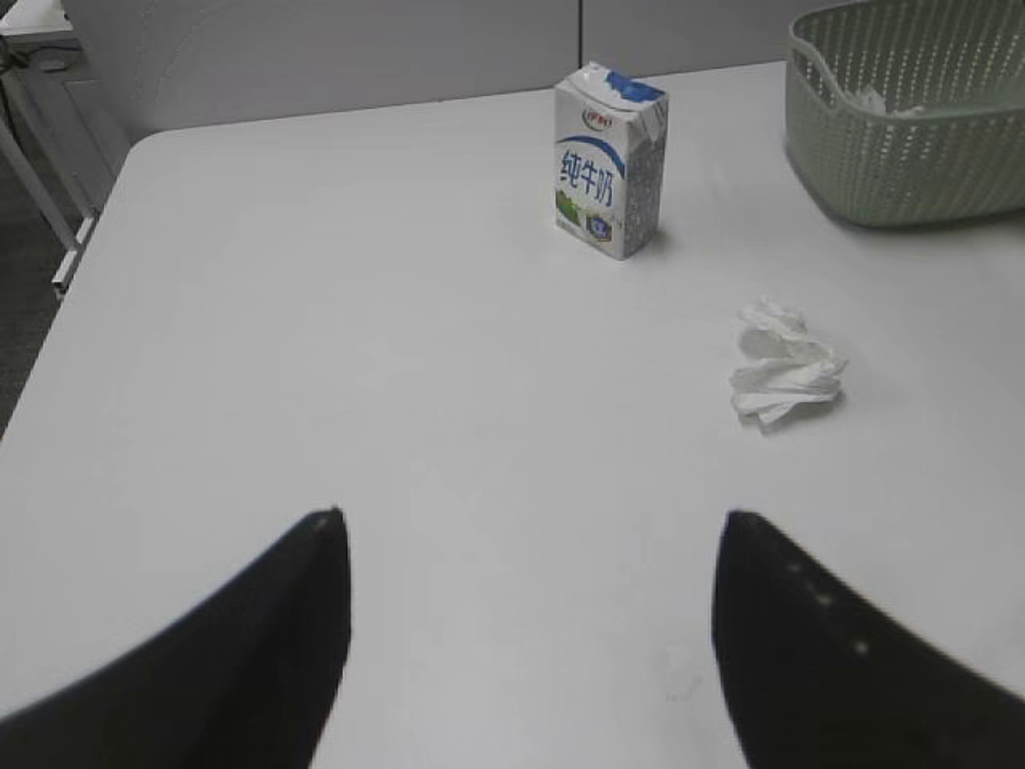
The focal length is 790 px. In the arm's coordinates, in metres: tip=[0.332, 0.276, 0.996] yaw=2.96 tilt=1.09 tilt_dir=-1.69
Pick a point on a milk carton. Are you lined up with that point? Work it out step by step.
Milk carton: pixel (610, 116)
Spot straight below the gripper: below the image
Gap right in the image ≈ 0.034 m
Gap up in the image ≈ 0.342 m
Image right, in the arm's axes = (cos(yaw), sin(yaw)) = (cos(2.96), sin(2.96)) = (-0.984, 0.181)
Image up, in the arm's axes = (-sin(yaw), cos(yaw)) = (-0.181, -0.984)
Move = gap right · image right + gap up · image up = 0.034 · (-0.984, 0.181) + 0.342 · (-0.181, -0.984) = (-0.095, -0.330) m
Goal = tip + move = (0.332, 0.276) + (-0.095, -0.330) = (0.237, -0.054) m
Distance to move = √((-0.095)² + (-0.330)²) = 0.343 m
Lined up (within 0.02 m)? 0.343 ≥ 0.02, so no
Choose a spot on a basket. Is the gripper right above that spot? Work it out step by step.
Basket: pixel (937, 159)
Spot straight below the gripper: below the image
Gap right in the image ≈ 0.222 m
Gap up in the image ≈ 0.341 m
Image right, in the arm's axes = (cos(yaw), sin(yaw)) = (cos(2.96), sin(2.96)) = (-0.984, 0.181)
Image up, in the arm's axes = (-sin(yaw), cos(yaw)) = (-0.181, -0.984)
Move = gap right · image right + gap up · image up = 0.222 · (-0.984, 0.181) + 0.341 · (-0.181, -0.984) = (-0.280, -0.295) m
Goal = tip + move = (0.332, 0.276) + (-0.280, -0.295) = (0.052, -0.019) m
Distance to move = √((-0.280)² + (-0.295)²) = 0.407 m
Lined up (within 0.02 m)? 0.407 ≥ 0.02, so no
